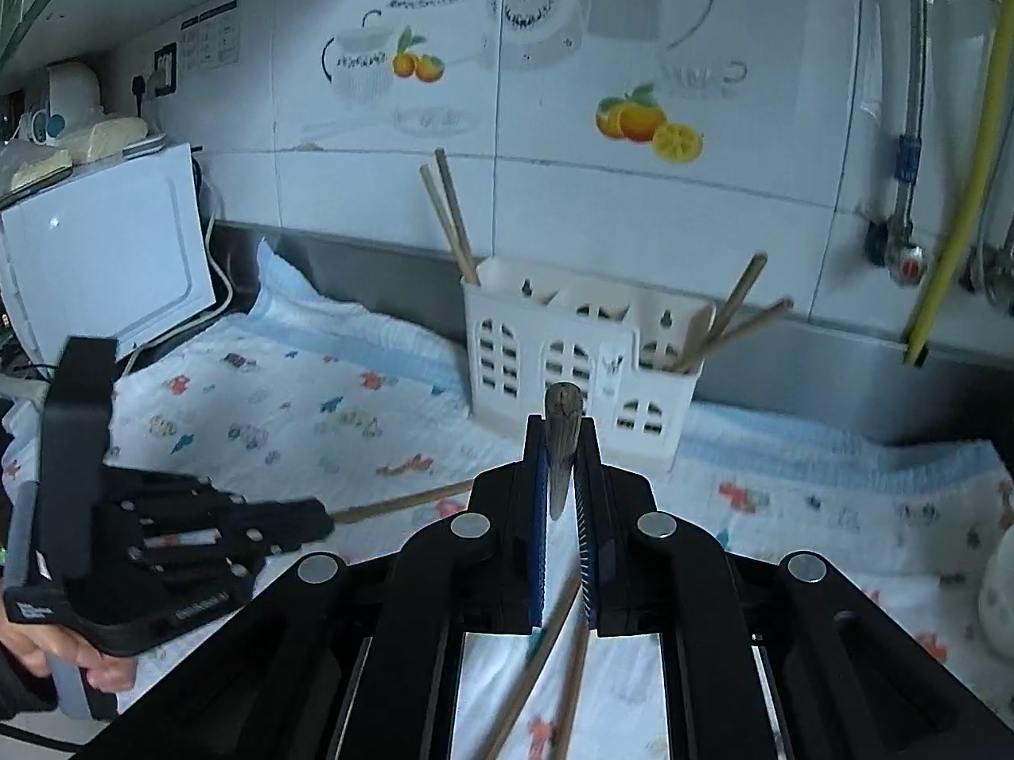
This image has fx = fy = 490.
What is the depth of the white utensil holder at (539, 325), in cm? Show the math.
Physical span ~ 18.7 cm
Edge pixels: (468, 338), (693, 389)
Span in pixels = sqrt((693 - 468)**2 + (389 - 338)**2) = 231 px
Depth = focal length * physical span / span in pixels = 490 * 18.7 / 231 = 39.7 cm
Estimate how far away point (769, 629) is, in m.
0.062
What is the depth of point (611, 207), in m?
0.459
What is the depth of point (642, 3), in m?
0.370
